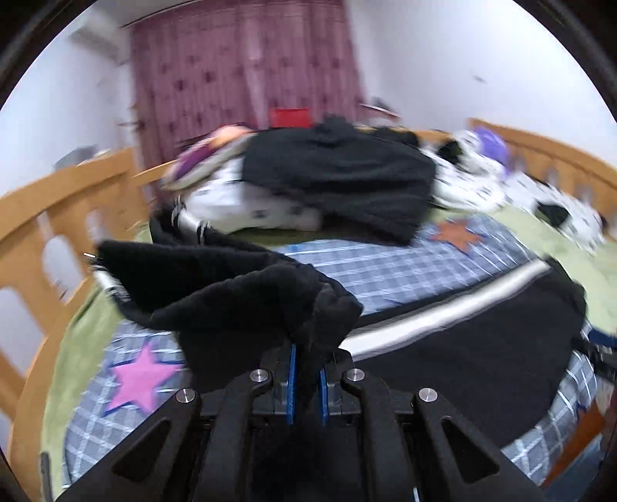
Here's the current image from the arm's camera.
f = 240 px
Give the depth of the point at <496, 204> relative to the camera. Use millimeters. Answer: Estimated at 710 mm.
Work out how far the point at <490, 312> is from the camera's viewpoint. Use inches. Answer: About 11.7 in from the camera.
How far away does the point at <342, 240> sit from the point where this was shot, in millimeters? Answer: Close to 549 mm.
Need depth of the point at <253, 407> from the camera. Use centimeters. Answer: Close to 6.6 cm.
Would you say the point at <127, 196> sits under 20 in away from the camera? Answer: No.
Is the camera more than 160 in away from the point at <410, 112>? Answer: No.
